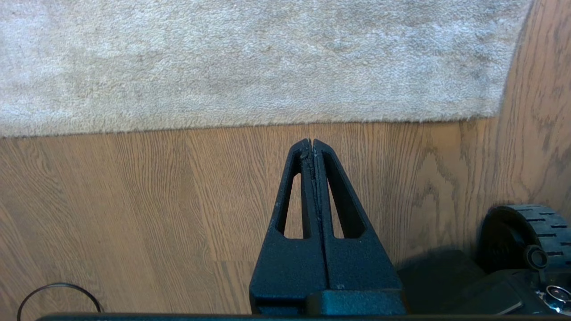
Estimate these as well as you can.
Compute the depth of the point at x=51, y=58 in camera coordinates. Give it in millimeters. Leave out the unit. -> 432
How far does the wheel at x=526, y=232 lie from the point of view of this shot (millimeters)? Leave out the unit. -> 413
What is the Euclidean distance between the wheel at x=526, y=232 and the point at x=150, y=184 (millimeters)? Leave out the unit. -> 609
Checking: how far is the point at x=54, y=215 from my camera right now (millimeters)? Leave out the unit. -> 571
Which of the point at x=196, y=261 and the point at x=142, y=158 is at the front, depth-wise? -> point at x=142, y=158
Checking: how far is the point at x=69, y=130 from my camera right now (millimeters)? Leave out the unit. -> 483
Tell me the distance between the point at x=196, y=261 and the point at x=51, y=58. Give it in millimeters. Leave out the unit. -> 430
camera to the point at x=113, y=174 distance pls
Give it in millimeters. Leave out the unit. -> 523
